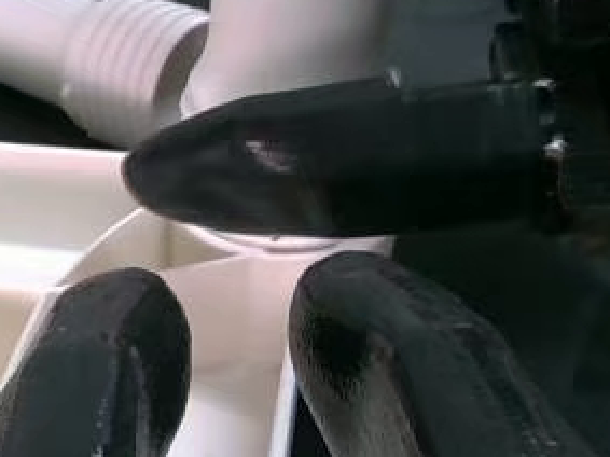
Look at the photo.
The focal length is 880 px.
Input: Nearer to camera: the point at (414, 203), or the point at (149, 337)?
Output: the point at (149, 337)
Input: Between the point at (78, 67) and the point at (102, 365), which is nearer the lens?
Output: the point at (102, 365)
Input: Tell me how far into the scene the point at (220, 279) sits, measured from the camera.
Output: 18.6 centimetres
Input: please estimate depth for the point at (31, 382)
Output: 6.8 centimetres
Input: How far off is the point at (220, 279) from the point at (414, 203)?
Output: 6.6 centimetres
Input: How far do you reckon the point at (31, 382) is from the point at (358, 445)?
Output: 3.2 centimetres
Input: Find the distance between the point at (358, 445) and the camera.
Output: 8.2 centimetres
